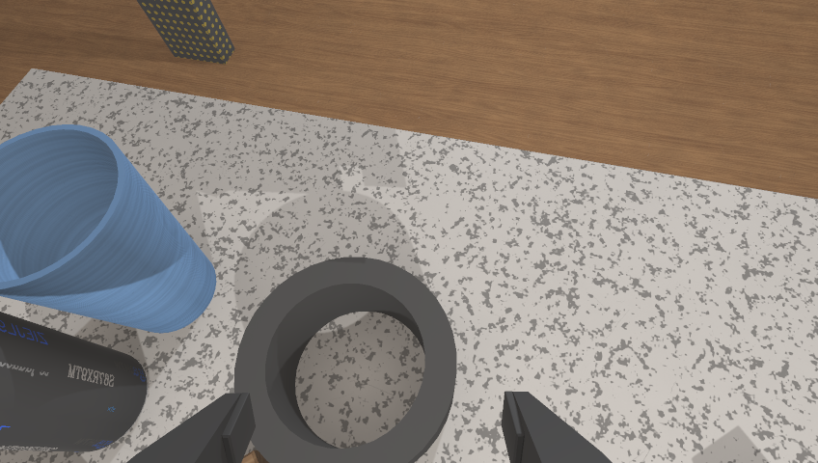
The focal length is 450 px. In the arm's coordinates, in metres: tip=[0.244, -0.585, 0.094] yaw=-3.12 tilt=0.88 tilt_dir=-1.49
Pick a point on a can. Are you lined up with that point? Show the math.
Can: at (64, 390)
Where the gripper would land if it went straight down: (399, 425)
Gap right in the image ≈ -0.148 m
Gap up in the image ≈ 0.015 m
Image right, in the arm's axes = (cos(yaw), sin(yaw)) = (cos(-3.12), sin(-3.12)) = (-1.000, -0.022)
Image up, in the arm's axes = (-sin(yaw), cos(yaw)) = (0.022, -1.000)
Move = gap right × image right + gap up × image up = -0.148 × (-1.000, -0.022) + 0.015 × (0.022, -1.000) = (0.148, -0.012) m
Goal = tip + move = (0.244, -0.585) + (0.148, -0.012) = (0.392, -0.597) m
Length of the move = √(0.148² + (-0.012)²) = 0.148 m
Lined up (within 0.02 m)? 0.148 ≥ 0.02, so no
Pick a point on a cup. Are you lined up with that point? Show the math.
Cup: at (119, 256)
Where the gripper would land if it went straight down: (399, 425)
Gap right in the image ≈ -0.118 m
Gap up in the image ≈ 0.066 m
Image right, in the arm's axes = (cos(yaw), sin(yaw)) = (cos(-3.12), sin(-3.12)) = (-1.000, -0.022)
Image up, in the arm's axes = (-sin(yaw), cos(yaw)) = (0.022, -1.000)
Move = gap right × image right + gap up × image up = -0.118 × (-1.000, -0.022) + 0.066 × (0.022, -1.000) = (0.119, -0.063) m
Goal = tip + move = (0.244, -0.585) + (0.119, -0.063) = (0.363, -0.648) m
Length of the move = √(0.119² + (-0.063)²) = 0.135 m
Lined up (within 0.02 m)? 0.135 ≥ 0.02, so no
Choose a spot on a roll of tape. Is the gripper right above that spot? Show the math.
Roll of tape: at (295, 328)
Where the gripper would land if it went straight down: (399, 425)
Gap right in the image ≈ -0.058 m
Gap up in the image ≈ 0.050 m
Image right, in the arm's axes = (cos(yaw), sin(yaw)) = (cos(-3.12), sin(-3.12)) = (-1.000, -0.022)
Image up, in the arm's axes = (-sin(yaw), cos(yaw)) = (0.022, -1.000)
Move = gap right × image right + gap up × image up = -0.058 × (-1.000, -0.022) + 0.050 × (0.022, -1.000) = (0.059, -0.049) m
Goal = tip + move = (0.244, -0.585) + (0.059, -0.049) = (0.303, -0.634) m
Length of the move = √(0.059² + (-0.049)²) = 0.077 m
Lined up (within 0.02 m)? 0.077 ≥ 0.02, so no
